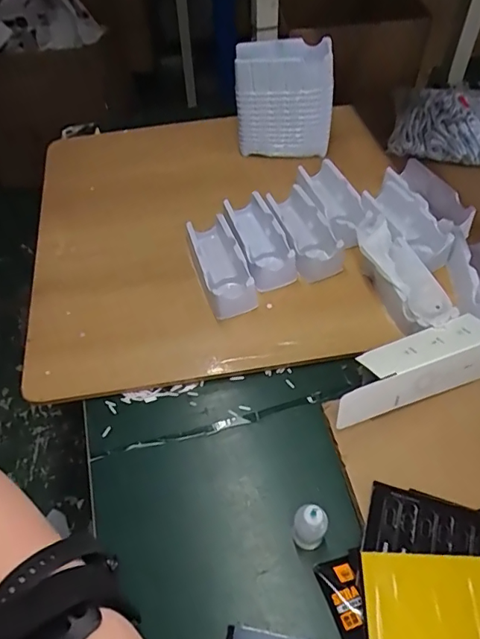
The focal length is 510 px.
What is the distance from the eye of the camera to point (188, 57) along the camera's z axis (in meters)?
2.40

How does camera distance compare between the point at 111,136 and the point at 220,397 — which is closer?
the point at 220,397

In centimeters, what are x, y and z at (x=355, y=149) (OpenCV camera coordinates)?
(23.7, -35.0, 104.4)

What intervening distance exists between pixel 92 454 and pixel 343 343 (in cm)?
37.2

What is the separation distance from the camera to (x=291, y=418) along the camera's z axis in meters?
0.67

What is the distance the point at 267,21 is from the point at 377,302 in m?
0.62

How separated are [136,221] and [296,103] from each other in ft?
1.16

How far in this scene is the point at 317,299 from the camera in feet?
2.52

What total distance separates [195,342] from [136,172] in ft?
1.29

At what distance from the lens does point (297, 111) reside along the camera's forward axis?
910 millimetres

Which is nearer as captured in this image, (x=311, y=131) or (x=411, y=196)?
(x=411, y=196)

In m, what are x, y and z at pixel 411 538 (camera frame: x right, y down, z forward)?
(0.185, 0.235, 0.545)

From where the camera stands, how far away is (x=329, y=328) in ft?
2.43

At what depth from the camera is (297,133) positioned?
942 mm

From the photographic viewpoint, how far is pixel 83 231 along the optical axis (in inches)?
33.49

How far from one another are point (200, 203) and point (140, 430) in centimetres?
48.1

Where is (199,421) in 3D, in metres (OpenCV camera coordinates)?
(-0.054, 0.134, 0.670)

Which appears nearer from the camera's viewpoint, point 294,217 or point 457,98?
point 294,217

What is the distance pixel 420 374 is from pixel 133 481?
14.55 inches

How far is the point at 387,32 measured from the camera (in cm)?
118.3

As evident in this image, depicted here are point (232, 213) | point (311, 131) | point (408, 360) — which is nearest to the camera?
point (408, 360)

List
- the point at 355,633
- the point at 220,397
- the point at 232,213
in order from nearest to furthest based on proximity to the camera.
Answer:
the point at 355,633 < the point at 220,397 < the point at 232,213

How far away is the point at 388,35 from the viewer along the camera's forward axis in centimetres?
119.1
